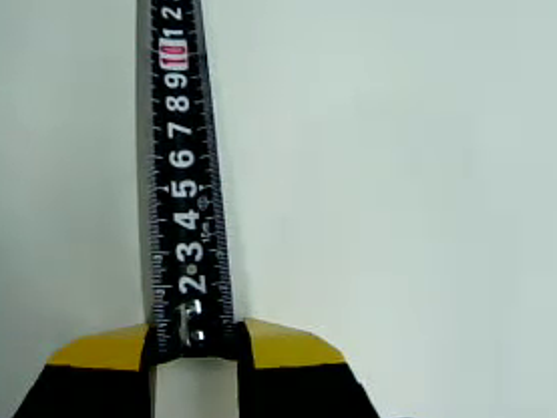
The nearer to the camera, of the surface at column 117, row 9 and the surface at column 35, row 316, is the surface at column 35, row 316.
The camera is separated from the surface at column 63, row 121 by 141 millimeters.
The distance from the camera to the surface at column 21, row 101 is 139 millimeters.
